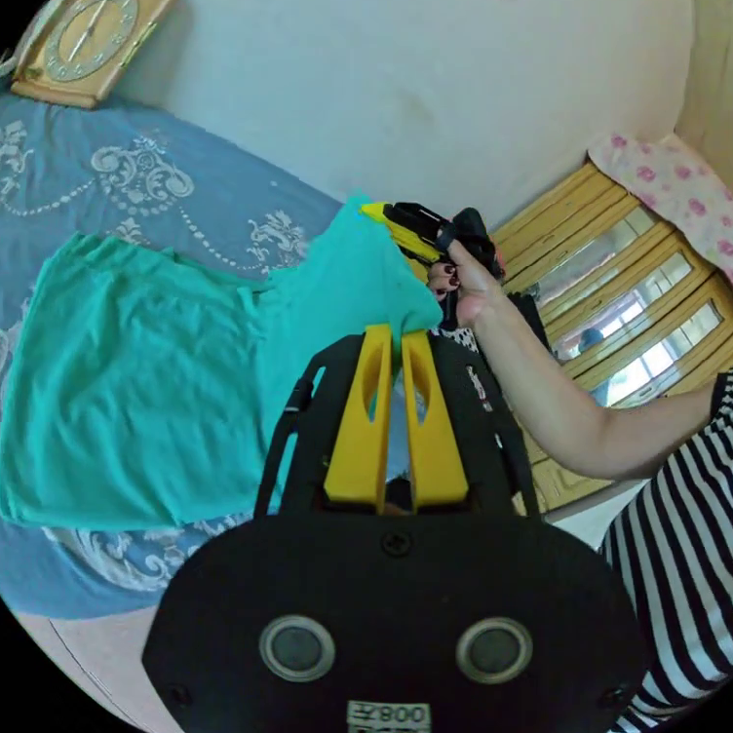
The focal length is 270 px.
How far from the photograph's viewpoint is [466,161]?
1109 mm

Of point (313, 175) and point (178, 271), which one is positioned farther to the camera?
point (313, 175)

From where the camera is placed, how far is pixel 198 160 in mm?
523

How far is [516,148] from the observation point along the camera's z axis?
1066 millimetres

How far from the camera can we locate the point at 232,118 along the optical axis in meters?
0.603

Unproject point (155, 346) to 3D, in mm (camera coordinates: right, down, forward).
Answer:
(-286, -19, 311)

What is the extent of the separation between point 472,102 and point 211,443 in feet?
4.776

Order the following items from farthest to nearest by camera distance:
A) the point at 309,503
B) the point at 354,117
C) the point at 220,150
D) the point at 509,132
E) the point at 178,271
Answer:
the point at 509,132 > the point at 354,117 > the point at 220,150 > the point at 178,271 > the point at 309,503

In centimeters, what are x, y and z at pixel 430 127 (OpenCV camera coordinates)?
(25.1, -102.7, 87.1)

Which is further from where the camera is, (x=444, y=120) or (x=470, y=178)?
(x=470, y=178)

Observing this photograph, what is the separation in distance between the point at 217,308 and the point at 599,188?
228.1cm

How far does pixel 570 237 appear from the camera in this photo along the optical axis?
4.519 feet

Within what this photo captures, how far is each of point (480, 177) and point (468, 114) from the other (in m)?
0.464

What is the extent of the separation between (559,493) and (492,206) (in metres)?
2.161

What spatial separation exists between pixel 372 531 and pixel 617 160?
2.428m

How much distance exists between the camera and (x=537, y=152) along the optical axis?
1.111 meters

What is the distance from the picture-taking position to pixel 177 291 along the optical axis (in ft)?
1.201

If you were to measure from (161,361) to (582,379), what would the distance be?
2.176 metres

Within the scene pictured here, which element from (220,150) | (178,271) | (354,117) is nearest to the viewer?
(178,271)

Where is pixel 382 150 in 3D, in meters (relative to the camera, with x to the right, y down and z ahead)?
(0.046, -0.914, 0.937)

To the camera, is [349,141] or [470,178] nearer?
[349,141]

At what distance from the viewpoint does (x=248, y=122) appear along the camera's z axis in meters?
0.640

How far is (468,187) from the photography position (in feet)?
4.270
